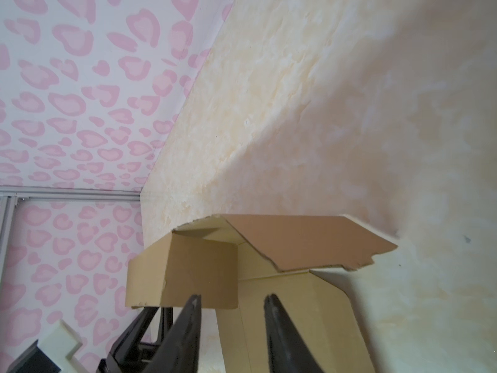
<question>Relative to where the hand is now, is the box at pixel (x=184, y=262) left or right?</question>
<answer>left</answer>
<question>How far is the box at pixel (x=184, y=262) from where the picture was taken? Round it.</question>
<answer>0.16 metres</answer>
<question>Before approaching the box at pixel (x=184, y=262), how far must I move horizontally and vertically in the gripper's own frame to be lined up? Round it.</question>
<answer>0.03 metres to the left; 0.03 metres down</answer>
